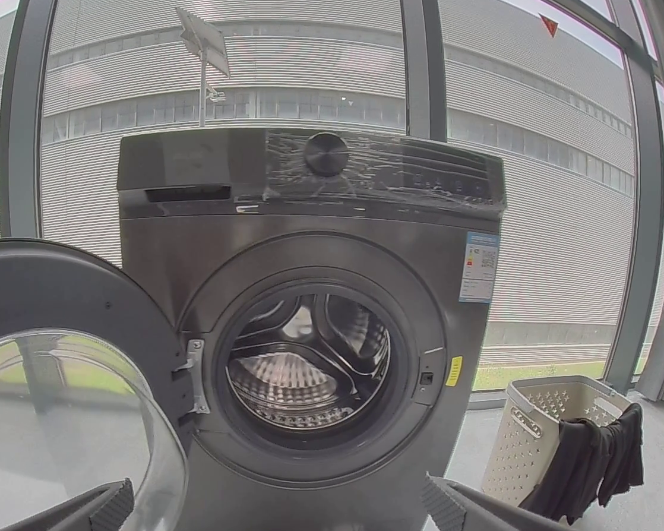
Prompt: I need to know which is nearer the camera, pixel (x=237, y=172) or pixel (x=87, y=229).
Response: pixel (x=237, y=172)

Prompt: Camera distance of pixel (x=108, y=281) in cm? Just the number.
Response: 26.6

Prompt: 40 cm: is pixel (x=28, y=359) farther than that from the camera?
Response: Nope.

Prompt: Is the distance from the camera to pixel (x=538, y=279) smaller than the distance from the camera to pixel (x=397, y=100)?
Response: Nope.

